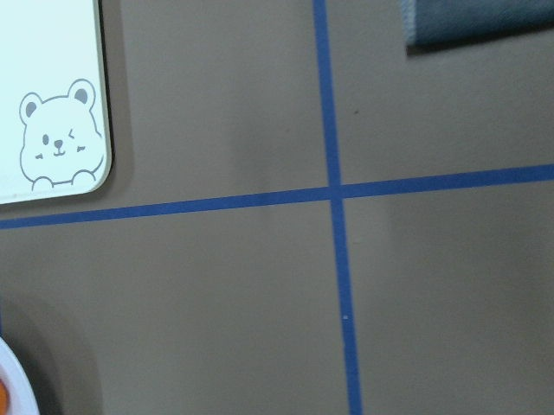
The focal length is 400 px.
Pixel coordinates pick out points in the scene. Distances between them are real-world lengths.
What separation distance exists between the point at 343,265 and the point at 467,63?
0.161 meters

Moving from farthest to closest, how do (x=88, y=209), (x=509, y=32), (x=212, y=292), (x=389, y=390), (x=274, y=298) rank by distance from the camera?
(x=88, y=209) > (x=212, y=292) > (x=274, y=298) > (x=389, y=390) > (x=509, y=32)

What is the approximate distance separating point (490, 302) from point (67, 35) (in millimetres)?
435

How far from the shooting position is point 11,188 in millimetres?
425

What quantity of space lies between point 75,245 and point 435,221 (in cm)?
33.3

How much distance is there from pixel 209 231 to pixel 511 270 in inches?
8.81

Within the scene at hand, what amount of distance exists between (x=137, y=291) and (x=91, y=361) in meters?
0.095

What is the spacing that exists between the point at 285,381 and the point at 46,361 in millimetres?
269

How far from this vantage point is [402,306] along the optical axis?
0.924 feet

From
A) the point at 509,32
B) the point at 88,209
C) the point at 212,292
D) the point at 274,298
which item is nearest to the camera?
the point at 509,32

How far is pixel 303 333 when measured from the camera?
0.310 meters

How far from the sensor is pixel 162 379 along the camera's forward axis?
1.187 feet

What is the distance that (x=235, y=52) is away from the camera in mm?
325

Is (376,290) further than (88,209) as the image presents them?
No

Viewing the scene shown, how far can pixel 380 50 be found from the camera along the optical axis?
28.2cm

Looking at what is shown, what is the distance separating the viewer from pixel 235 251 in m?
0.330

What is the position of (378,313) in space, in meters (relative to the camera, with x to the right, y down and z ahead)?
(0.072, 0.077, 0.288)

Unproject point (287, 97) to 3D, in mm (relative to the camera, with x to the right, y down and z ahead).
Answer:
(8, -84, 309)

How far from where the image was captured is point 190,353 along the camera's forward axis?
1.146 feet

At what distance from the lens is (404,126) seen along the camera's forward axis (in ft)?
0.910

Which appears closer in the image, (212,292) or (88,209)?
(212,292)

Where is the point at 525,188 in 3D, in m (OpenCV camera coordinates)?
(0.156, -0.011, 0.251)

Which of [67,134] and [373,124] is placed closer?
[373,124]
